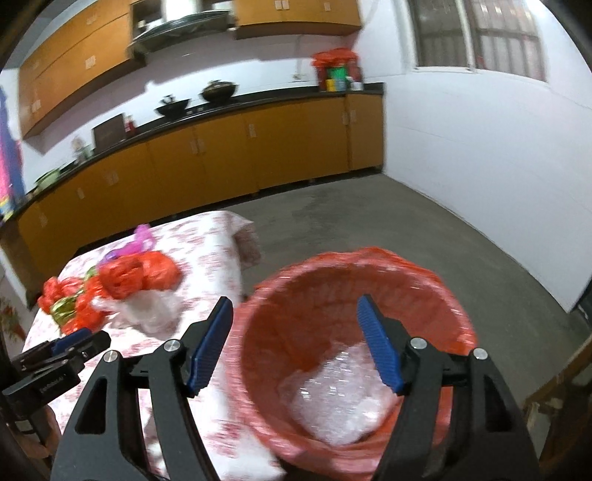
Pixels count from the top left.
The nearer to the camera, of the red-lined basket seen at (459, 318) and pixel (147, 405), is pixel (147, 405).
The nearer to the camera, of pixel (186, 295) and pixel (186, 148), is pixel (186, 295).
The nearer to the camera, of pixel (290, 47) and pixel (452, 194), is pixel (452, 194).
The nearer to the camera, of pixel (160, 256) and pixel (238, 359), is pixel (238, 359).
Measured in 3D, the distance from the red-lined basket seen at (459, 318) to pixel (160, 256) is 428 mm.
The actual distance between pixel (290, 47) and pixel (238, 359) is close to 2402 mm.
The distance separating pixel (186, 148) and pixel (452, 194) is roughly 1873 mm.
